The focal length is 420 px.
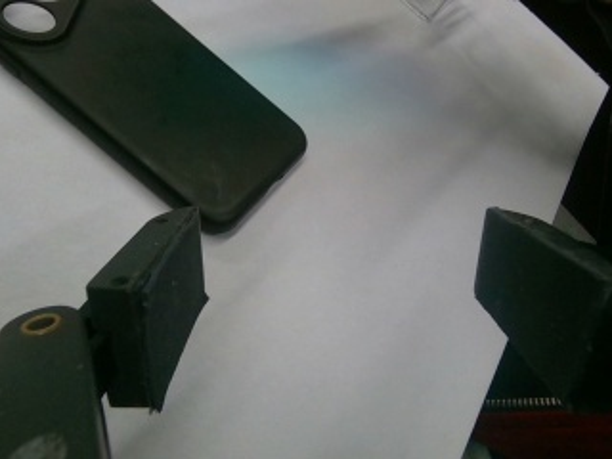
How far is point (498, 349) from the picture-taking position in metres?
0.208

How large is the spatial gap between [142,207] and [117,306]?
10.3cm

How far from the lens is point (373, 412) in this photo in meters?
0.162

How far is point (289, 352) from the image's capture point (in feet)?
0.516

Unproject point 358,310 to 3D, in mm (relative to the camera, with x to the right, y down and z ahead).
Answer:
(23, 35, 181)

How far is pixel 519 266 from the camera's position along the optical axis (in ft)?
0.291

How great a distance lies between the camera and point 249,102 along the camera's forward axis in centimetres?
19.6

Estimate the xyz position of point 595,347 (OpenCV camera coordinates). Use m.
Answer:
(0.050, 0.020, 0.072)

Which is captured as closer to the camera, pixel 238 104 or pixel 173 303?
pixel 173 303

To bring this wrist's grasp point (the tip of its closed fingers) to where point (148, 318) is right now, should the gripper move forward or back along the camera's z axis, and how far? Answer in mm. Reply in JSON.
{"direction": "back", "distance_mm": 47}

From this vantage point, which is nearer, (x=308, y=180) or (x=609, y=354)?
(x=609, y=354)

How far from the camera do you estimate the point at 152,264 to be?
0.228 ft

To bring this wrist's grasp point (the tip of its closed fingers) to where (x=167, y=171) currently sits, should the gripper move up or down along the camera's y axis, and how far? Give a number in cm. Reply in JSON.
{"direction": "up", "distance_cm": 2.5}

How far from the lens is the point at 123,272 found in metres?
0.067

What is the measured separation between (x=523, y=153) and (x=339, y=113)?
0.166 meters

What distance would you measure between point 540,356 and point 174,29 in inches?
7.79

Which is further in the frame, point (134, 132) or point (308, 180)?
point (308, 180)

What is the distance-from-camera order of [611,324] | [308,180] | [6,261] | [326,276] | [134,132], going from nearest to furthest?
[611,324]
[6,261]
[134,132]
[326,276]
[308,180]

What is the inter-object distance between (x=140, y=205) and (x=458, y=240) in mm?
168

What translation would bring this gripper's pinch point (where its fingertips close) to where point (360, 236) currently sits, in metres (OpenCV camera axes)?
(0.018, 0.001, 0.090)

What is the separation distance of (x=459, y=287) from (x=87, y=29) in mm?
212

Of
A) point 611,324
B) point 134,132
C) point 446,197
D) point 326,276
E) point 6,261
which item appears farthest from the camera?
point 446,197

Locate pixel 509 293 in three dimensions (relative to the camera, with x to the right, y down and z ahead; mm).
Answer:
(45, 14, 92)

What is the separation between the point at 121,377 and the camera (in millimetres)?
67

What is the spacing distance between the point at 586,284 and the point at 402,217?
0.151m

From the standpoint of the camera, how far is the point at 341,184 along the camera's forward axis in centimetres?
21.3

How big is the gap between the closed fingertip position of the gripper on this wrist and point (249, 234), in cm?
7.0
